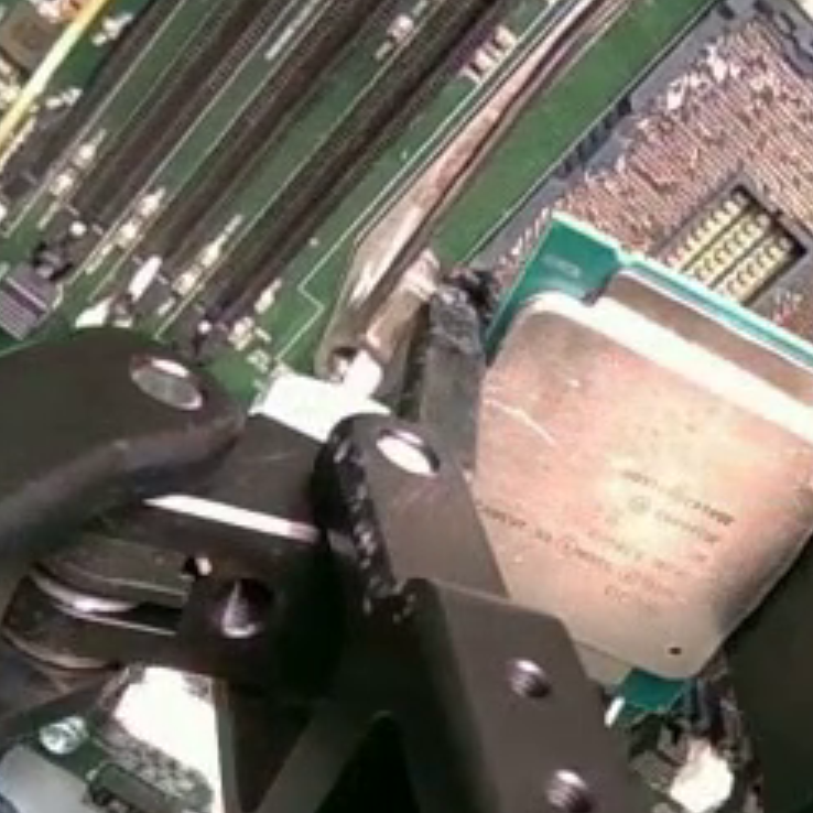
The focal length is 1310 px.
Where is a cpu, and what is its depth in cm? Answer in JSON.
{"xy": [619, 441], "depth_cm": 14.2}
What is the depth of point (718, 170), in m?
0.17
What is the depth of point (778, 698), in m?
0.14
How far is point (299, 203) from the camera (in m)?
0.17
